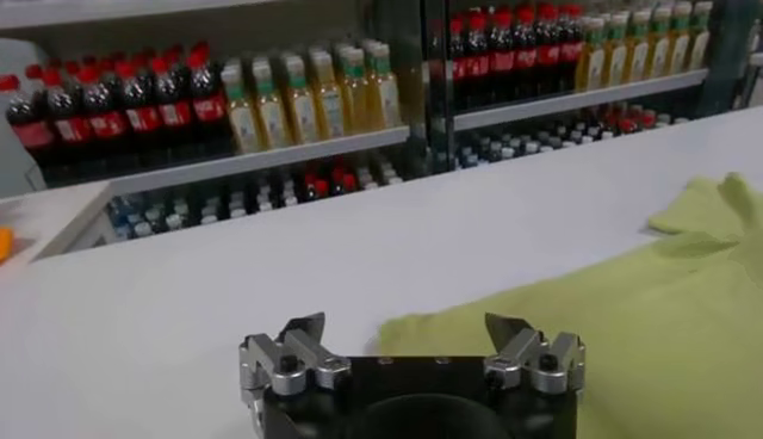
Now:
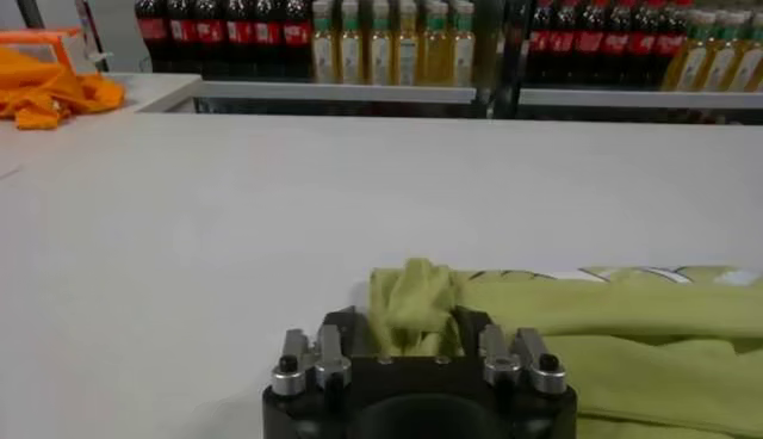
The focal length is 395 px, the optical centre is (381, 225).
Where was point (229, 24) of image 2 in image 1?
[129, 112]
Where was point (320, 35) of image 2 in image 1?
[235, 104]
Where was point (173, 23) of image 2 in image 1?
[59, 123]
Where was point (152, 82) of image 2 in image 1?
[48, 206]
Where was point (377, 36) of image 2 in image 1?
[297, 94]
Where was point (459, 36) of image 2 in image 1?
[381, 78]
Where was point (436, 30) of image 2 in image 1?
[357, 77]
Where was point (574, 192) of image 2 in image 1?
[584, 249]
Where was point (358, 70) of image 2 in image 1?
[284, 133]
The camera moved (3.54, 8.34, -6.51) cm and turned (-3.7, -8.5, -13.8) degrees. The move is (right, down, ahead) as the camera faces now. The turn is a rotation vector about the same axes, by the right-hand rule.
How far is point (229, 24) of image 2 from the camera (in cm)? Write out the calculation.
Match in image 1: (129, 112)
Lens distortion: small
Corrected for the turn = (129, 112) rotated by (3.7, 8.5, 13.8) degrees = (234, 46)
Parallax in y = 46 − 24 = 22 px
Pixels from centre = 46 − 225 = -179 px
Depth = (focal length × move down − pixels from centre × move ahead) / parallax = (395 × 8.34 − (-179) × (-6.51)) / 22 = (3294.3 − 1165.29) / 22 = 2129.01 / 22 = 96.8 cm
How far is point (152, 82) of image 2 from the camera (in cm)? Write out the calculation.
Match in image 1: (48, 206)
Lens distortion: small
Corrected for the turn = (48, 206) rotated by (3.7, 8.5, 13.8) degrees = (150, 118)
Parallax in y = 118 − 82 = 36 px
Pixels from centre = 118 − 225 = -107 px
Depth = (focal length × move down − pixels from centre × move ahead) / parallax = (395 × 8.34 − (-107) × (-6.51)) / 36 = (3294.3 − 696.57) / 36 = 2597.73 / 36 = 72.2 cm
